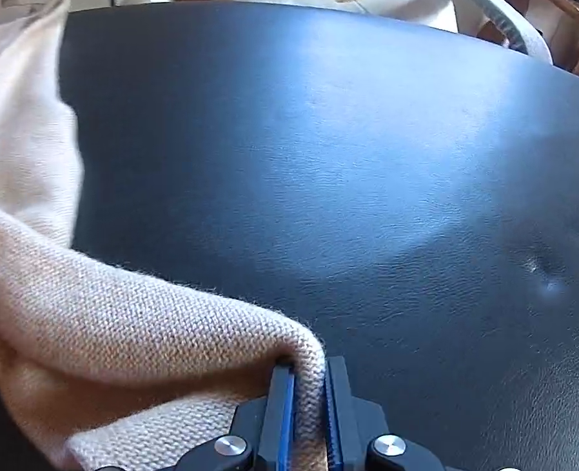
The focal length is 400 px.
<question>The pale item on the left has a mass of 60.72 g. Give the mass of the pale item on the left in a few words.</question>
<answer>60.72 g</answer>
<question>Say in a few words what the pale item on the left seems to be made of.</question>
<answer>soft knitted fabric</answer>
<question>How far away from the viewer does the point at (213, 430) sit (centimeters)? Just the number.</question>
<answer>10.6</answer>
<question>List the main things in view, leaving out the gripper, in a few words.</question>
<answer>beige knitted cloth, dark table</answer>
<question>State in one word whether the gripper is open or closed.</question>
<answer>closed</answer>
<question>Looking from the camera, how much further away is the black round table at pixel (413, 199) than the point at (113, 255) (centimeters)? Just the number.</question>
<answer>4.1</answer>
